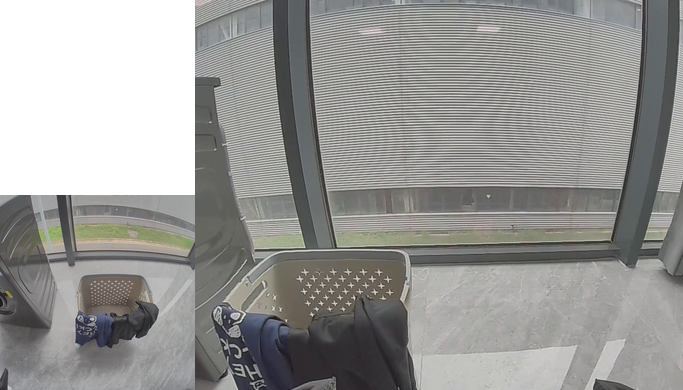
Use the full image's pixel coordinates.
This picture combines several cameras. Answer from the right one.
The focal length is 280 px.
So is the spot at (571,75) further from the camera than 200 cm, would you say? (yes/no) No
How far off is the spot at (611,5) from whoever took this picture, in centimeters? Looks like 97.6 cm.
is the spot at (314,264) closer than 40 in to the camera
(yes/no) Yes
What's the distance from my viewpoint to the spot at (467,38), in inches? About 41.1 in.
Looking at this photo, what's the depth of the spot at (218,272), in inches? 27.0 in or so.
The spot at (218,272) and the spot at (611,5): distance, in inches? That's roughly 69.8 in.
